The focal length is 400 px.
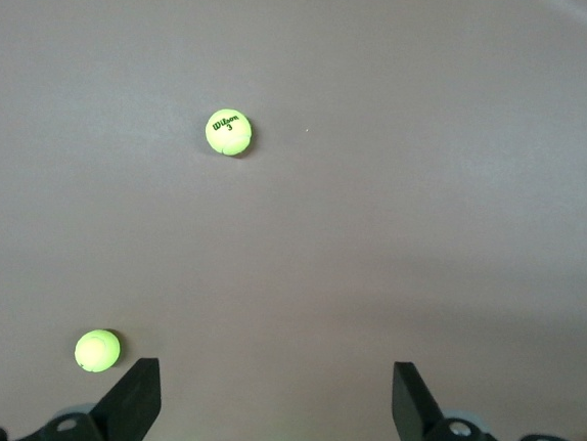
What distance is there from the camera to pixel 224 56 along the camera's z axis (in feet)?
2.110

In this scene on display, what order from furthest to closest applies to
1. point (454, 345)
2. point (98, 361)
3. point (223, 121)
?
point (454, 345) > point (98, 361) > point (223, 121)

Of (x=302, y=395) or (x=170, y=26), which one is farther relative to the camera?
(x=302, y=395)

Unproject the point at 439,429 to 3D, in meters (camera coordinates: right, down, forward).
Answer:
(0.039, 0.056, 0.104)

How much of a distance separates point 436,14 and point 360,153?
0.248 meters

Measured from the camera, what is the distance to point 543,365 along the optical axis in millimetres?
687

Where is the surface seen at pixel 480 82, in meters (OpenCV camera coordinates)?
(0.304, -0.224, 0.642)

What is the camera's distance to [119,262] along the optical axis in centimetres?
67.8

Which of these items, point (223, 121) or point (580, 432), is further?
point (580, 432)

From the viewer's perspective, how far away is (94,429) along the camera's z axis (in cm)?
10.4

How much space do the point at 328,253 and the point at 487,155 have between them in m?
0.310

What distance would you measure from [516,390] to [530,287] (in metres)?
0.193

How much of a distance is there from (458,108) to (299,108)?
261 mm

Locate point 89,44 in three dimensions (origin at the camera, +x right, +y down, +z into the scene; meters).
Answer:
(-0.325, -0.280, 0.644)

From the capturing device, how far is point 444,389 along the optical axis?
0.693 meters

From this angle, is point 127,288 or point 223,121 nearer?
point 223,121

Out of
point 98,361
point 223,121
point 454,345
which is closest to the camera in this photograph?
point 223,121

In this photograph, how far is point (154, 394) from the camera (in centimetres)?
15.4

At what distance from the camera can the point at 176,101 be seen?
2.135 feet

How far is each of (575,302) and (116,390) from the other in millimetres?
783

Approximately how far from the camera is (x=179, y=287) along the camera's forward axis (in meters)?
0.680

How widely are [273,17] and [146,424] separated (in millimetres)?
635

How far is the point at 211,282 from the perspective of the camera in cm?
67.9
